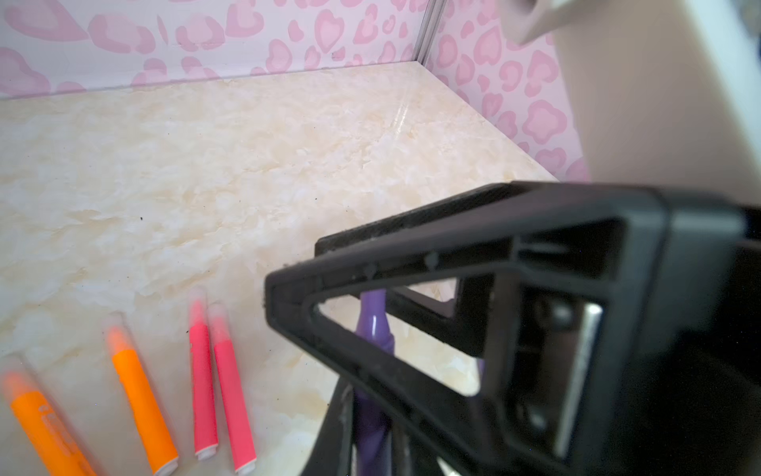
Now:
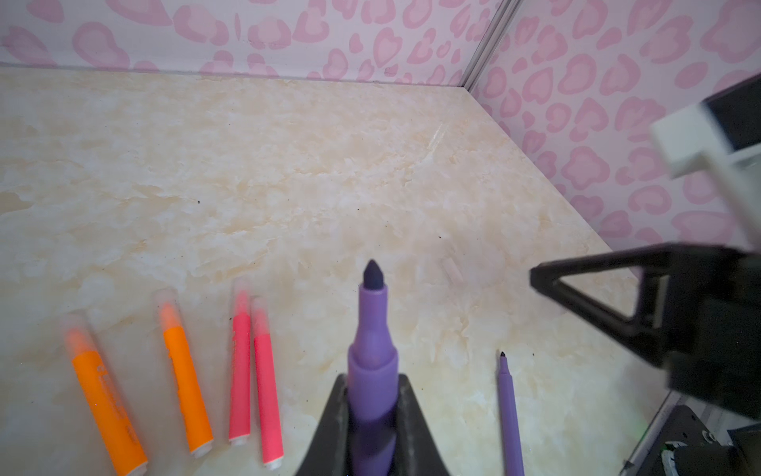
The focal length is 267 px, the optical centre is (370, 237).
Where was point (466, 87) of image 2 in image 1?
[419, 60]
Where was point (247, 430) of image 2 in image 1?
[215, 439]
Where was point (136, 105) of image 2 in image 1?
[62, 129]
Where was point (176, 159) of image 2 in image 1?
[112, 178]
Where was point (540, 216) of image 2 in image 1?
[504, 176]
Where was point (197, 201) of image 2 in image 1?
[140, 218]
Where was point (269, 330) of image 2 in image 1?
[230, 336]
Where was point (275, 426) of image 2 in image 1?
[244, 430]
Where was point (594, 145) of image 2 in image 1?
[549, 97]
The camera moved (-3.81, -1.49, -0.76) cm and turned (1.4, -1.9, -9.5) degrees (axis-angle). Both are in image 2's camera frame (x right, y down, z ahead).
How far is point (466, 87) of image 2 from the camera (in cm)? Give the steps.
In image 1: (419, 60)
Lens distortion: small, but non-square pixels can throw off triangulation
Estimated depth ≈ 77.0 cm
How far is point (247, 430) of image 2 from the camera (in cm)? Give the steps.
In image 1: (215, 439)
Lens distortion: small, but non-square pixels can throw off triangulation
Estimated depth ≈ 21.6 cm
